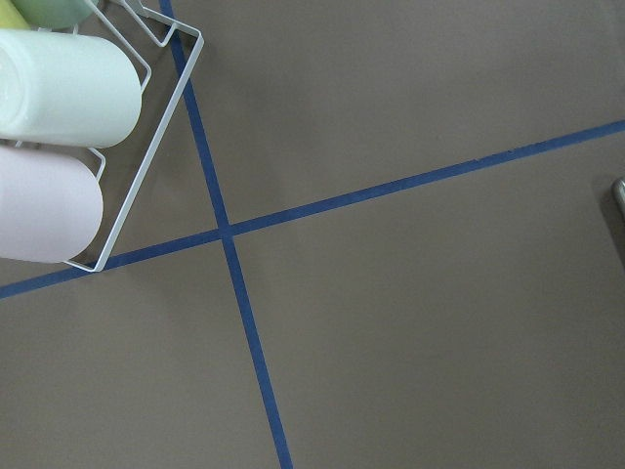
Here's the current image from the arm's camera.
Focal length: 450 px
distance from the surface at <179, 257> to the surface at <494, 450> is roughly 319 millimetres
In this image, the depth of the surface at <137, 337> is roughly 384 millimetres.
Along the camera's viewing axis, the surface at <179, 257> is 391 millimetres out.
